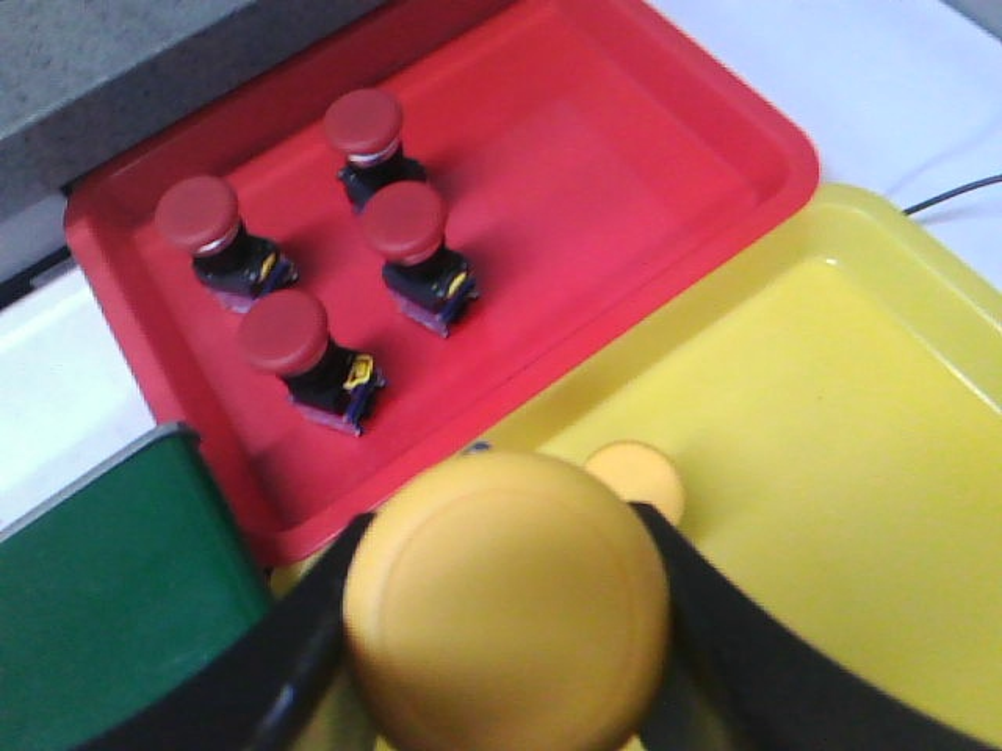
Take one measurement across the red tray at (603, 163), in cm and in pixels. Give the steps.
Actual span ~ 32.2 cm
Edges: (149, 400), (675, 30)
Span in the image = sqrt((675 - 149)**2 + (400 - 30)**2) = 643 px
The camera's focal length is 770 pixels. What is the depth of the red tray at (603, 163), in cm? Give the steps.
Distance from the camera = focal length * actual span / span in the image = 770 * 32.2 / 643 = 38.6 cm
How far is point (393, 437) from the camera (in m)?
0.364
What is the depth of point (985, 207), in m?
0.380
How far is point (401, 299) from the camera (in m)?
0.371
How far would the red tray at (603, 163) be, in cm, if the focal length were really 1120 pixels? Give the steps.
Distance from the camera = focal length * actual span / span in the image = 1120 * 32.2 / 643 = 56.1 cm
